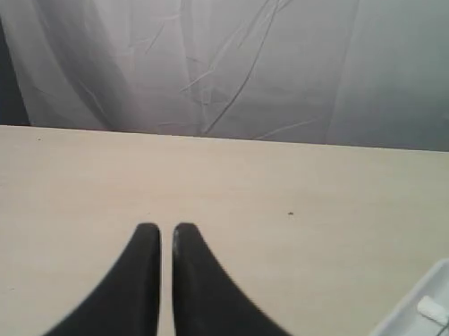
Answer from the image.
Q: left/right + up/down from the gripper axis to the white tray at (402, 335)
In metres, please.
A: Right 0.216 metres, then down 0.241 metres
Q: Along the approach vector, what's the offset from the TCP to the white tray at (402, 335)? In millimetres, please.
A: 215 millimetres
